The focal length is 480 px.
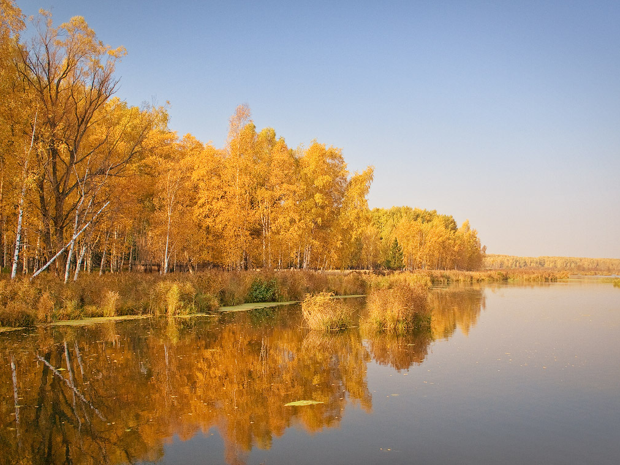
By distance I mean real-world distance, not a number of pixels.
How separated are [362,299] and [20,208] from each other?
19542mm

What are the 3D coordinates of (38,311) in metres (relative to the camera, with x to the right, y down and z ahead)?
(-9.14, 2.66, 15.97)

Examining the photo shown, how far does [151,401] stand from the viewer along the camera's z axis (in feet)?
26.5

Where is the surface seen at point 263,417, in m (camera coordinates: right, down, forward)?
(-0.73, 2.89, 7.45)

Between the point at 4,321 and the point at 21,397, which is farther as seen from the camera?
the point at 4,321

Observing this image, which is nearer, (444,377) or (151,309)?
(444,377)

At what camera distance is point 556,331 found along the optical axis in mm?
17041

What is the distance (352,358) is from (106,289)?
38.5 ft

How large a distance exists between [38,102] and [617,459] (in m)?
22.6

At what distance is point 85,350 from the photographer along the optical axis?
12.2 meters

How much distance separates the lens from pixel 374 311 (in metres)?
16.8

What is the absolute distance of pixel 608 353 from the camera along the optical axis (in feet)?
43.3

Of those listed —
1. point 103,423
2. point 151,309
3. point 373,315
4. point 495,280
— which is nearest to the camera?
point 103,423

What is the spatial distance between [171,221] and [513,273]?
53.9 m

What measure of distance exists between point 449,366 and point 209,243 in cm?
2592

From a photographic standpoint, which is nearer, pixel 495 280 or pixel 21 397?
pixel 21 397

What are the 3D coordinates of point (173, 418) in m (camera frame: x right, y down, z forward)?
(-2.10, 2.86, 7.31)

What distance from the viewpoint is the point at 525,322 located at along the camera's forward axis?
1935 cm

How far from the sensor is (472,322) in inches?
761

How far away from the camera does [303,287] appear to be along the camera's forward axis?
29.0 metres

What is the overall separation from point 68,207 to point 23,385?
21000 millimetres

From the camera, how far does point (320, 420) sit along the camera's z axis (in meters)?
7.46

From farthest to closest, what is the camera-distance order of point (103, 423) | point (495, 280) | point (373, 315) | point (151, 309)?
point (495, 280)
point (151, 309)
point (373, 315)
point (103, 423)
